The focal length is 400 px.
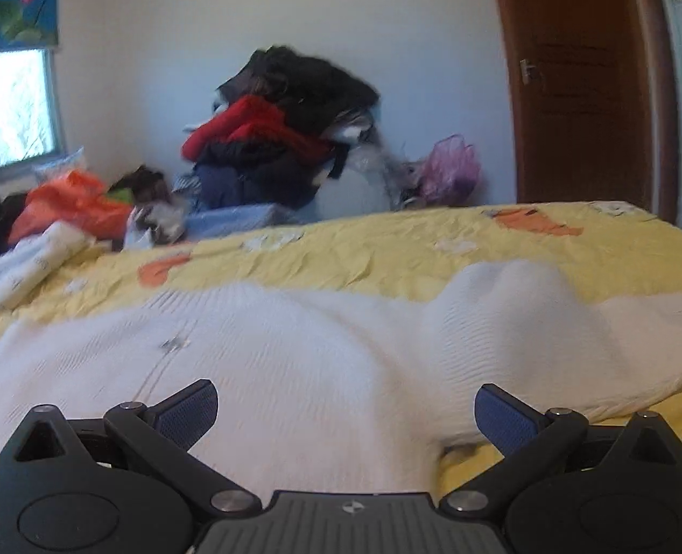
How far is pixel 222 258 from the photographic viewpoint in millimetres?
606

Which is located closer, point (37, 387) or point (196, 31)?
point (37, 387)

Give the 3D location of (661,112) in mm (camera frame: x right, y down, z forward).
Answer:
(978, -517, 858)

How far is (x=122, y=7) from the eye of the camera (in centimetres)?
213.3

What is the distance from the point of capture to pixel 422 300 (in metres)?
0.384

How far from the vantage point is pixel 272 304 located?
409 mm

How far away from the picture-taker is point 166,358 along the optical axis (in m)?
0.348

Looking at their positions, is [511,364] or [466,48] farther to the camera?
[466,48]

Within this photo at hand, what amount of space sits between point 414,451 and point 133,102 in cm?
300.1

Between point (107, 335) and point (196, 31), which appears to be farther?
point (196, 31)

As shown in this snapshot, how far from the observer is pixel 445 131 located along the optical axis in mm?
2095

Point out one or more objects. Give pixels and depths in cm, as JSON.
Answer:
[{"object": "sweater", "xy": [303, 360], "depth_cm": 31.1}]

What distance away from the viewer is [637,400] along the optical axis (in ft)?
0.665

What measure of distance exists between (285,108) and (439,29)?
997mm

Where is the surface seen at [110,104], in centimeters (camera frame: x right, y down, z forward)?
(-171.6, -128.9, 242.2)

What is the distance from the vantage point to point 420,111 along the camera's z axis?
82.09 inches

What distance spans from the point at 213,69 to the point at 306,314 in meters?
2.406

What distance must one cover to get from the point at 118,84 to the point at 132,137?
442 mm
